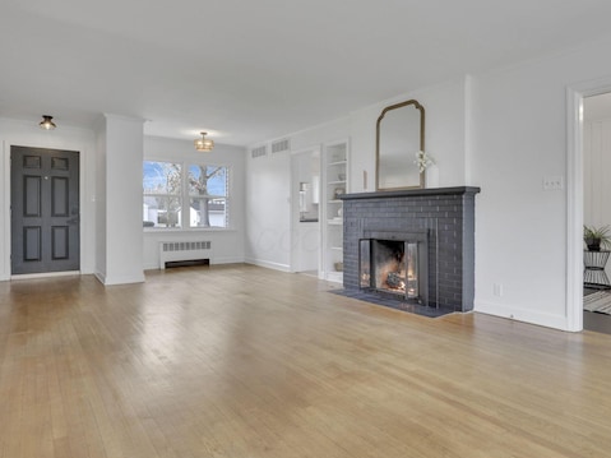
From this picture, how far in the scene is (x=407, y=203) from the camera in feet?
16.4

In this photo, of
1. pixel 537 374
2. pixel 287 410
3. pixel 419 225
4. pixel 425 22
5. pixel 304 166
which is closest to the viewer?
pixel 287 410

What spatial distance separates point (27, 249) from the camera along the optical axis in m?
7.14

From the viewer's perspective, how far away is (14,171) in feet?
23.1

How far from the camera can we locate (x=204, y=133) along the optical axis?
25.4ft

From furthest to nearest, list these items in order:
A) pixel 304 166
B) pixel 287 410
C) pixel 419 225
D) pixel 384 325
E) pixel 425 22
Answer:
pixel 304 166 > pixel 419 225 > pixel 384 325 > pixel 425 22 > pixel 287 410

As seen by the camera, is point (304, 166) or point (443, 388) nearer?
point (443, 388)

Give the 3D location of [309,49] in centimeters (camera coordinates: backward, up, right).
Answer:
(-386, 163, 5)

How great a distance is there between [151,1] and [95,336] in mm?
2690

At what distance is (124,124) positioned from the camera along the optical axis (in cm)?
667

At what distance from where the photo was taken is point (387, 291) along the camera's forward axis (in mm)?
5337

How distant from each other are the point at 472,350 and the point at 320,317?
1.64 meters

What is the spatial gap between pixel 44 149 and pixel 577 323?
795 cm

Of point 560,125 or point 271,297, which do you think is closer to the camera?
point 560,125

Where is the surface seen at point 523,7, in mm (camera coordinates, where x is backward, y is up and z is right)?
(-2981, 1614, 1591)

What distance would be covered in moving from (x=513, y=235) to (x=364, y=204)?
2082 millimetres

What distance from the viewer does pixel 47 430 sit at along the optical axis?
2.06 m

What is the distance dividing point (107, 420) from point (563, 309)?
3.68 meters

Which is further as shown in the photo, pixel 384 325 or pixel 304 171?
pixel 304 171

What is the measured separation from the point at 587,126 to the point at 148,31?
598 cm

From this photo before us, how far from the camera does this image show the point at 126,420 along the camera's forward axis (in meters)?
2.14

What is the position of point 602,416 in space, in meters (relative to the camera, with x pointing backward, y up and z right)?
(-2.02, -0.96, 1.52)

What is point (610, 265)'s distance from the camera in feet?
18.9
